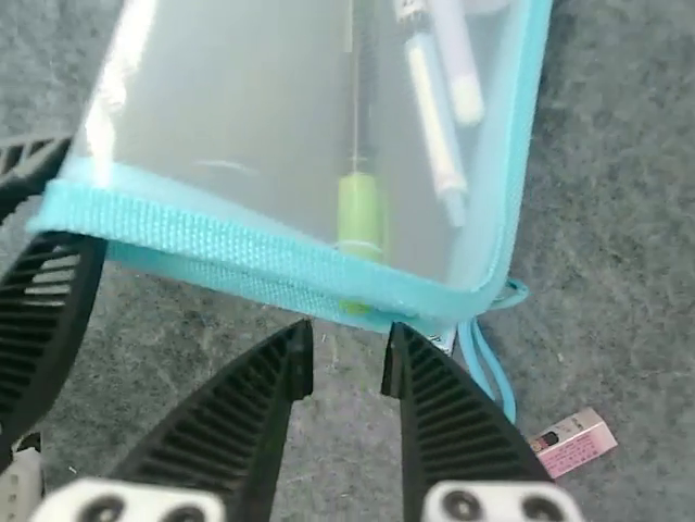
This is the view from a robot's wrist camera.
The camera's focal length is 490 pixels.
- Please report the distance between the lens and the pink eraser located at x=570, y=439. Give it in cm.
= 23.7
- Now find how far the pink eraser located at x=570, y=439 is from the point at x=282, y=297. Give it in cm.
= 17.3
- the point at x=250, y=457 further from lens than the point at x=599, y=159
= No.
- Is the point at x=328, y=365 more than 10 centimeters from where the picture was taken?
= Yes.
